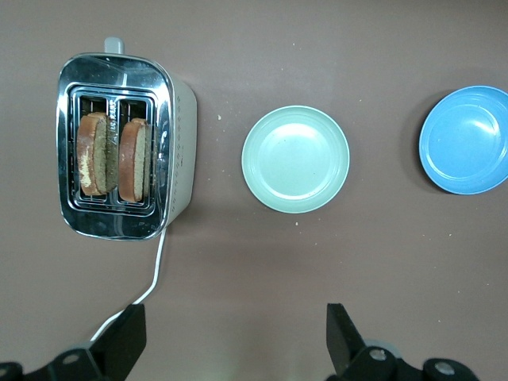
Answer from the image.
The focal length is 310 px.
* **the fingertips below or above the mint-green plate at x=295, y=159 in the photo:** below
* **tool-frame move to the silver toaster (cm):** left by 10.1, up by 11.0, forward by 28.6
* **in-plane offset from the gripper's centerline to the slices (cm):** left by 18.5, up by 9.2
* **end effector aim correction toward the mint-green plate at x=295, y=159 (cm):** right by 8.3, up by 9.1
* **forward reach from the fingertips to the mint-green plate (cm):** 42.7
